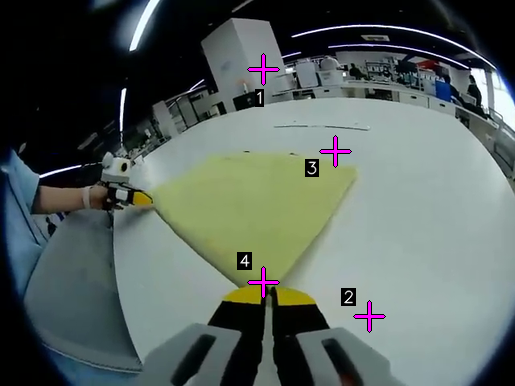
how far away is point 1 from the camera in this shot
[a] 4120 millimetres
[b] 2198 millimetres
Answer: b
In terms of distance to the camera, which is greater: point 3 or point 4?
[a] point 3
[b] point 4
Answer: a
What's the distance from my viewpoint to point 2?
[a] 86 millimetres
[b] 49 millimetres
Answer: a
